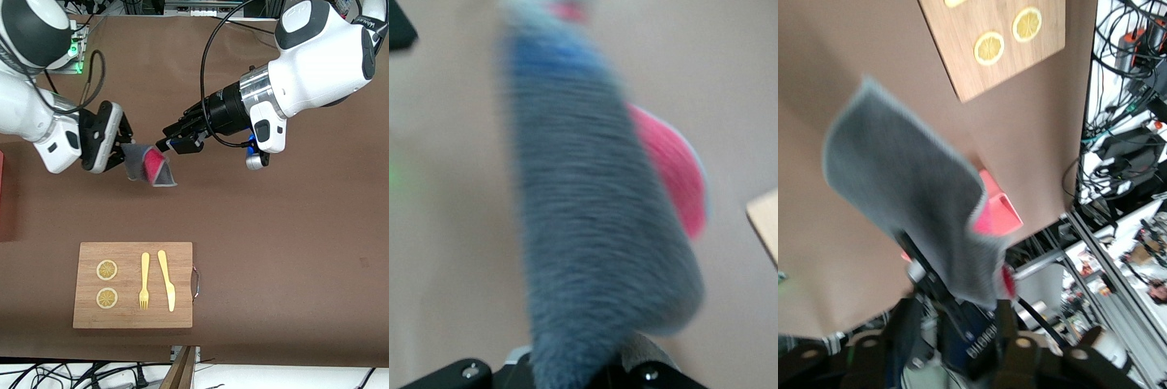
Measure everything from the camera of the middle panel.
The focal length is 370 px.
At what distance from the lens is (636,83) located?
0.61m

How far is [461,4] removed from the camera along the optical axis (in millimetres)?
879

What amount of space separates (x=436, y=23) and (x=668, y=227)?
0.93m

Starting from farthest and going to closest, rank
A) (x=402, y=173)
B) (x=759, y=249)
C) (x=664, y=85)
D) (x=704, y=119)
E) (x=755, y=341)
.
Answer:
(x=402, y=173)
(x=664, y=85)
(x=704, y=119)
(x=759, y=249)
(x=755, y=341)

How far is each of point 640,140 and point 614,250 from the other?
0.05m

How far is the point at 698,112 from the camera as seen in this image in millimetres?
554

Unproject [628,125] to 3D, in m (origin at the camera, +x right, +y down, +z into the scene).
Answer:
(0.019, -0.029, 0.159)

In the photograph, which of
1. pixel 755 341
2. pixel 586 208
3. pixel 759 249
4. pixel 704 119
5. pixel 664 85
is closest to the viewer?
pixel 586 208

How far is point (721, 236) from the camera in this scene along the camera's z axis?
1.570 ft

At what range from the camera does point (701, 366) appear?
1.433 feet

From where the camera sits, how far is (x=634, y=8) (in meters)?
0.67

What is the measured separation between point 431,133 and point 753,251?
634 millimetres

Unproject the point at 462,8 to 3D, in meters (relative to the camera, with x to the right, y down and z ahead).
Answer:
(-0.279, -0.432, 0.873)

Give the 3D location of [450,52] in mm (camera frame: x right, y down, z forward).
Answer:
(-293, -313, 832)

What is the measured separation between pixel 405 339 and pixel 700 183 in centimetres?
57.7

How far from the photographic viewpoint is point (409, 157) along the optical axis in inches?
30.04

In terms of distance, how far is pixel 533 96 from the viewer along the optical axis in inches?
6.08

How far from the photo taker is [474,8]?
856mm

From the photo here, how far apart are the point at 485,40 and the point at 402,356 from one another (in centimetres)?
62.3

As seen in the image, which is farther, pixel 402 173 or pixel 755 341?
pixel 402 173

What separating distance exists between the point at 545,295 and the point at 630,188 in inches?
2.13

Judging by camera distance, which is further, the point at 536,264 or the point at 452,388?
the point at 536,264
